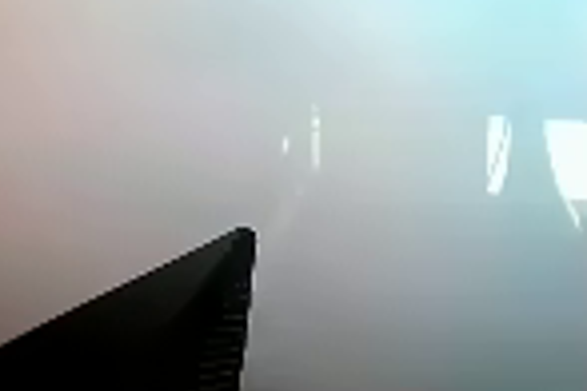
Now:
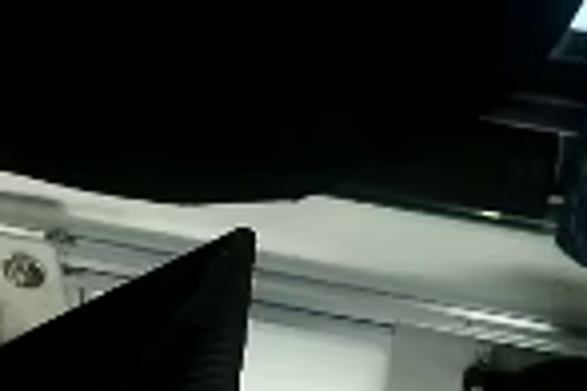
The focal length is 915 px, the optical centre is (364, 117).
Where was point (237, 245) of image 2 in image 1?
on the gripper
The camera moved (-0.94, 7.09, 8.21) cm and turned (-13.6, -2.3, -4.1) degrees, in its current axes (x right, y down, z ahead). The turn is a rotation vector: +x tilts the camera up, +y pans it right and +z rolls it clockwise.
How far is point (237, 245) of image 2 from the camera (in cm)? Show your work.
In image 1: it moves with the camera, so can't triangulate
Estimated depth ≈ 15.6 cm
